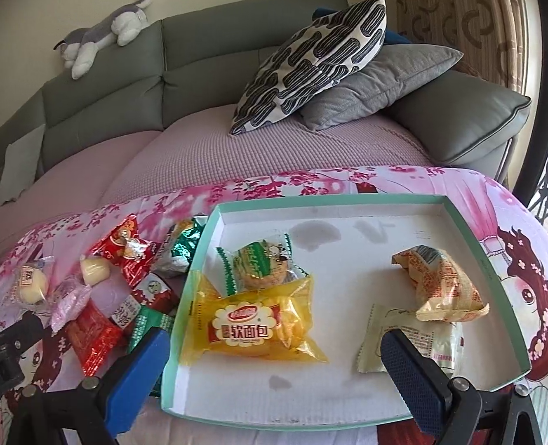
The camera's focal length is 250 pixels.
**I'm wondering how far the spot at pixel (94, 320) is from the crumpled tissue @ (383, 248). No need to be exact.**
no crumpled tissue in view

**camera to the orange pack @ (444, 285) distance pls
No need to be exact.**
6in

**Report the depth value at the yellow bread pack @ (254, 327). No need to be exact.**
6in

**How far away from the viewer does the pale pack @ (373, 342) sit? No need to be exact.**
7in

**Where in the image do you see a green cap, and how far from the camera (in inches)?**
green cap not found

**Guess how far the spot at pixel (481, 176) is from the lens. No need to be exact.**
14in

